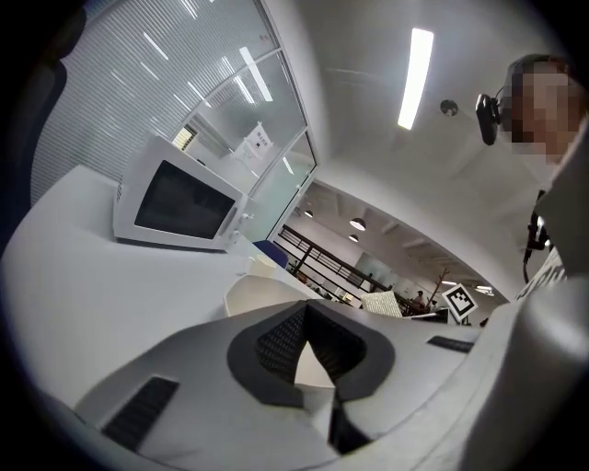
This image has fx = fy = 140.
what is distance of the spot at pixel (388, 168) to the camera
Roughly is fine.
=> about 2.3 m
Estimate the camera's range to the spot at pixel (282, 150). Roughly is fine.
=> about 1.7 m
distance from camera to the spot at pixel (282, 171)? Roughly is fine.
=> about 2.0 m
Which one is farther, camera-wise: the spot at pixel (343, 166) or the spot at pixel (321, 121)?
=> the spot at pixel (343, 166)
